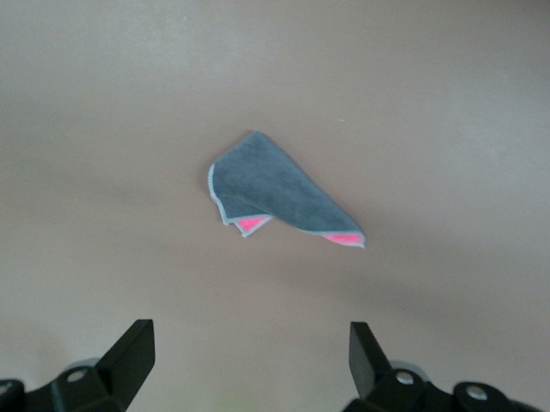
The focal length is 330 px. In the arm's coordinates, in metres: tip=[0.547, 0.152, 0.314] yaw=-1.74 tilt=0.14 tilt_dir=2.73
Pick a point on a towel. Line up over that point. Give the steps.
Towel: pixel (256, 184)
Going straight down, the gripper lands at: (274, 195)
Gap right in the image ~ -0.024 m
Gap up in the image ~ 0.014 m
Image right, in the arm's axes = (cos(yaw), sin(yaw)) = (cos(-1.74), sin(-1.74)) = (-0.168, -0.986)
Image up, in the arm's axes = (-sin(yaw), cos(yaw)) = (0.986, -0.168)
Move = gap right * image right + gap up * image up = -0.024 * (-0.168, -0.986) + 0.014 * (0.986, -0.168) = (0.018, 0.021) m
Target = tip + move = (0.547, 0.152) + (0.018, 0.021) = (0.565, 0.173) m
Length of the move = sqrt(0.018**2 + 0.021**2) = 0.028 m
Already lined up (within 0.02 m)? 0.028 >= 0.02, so no
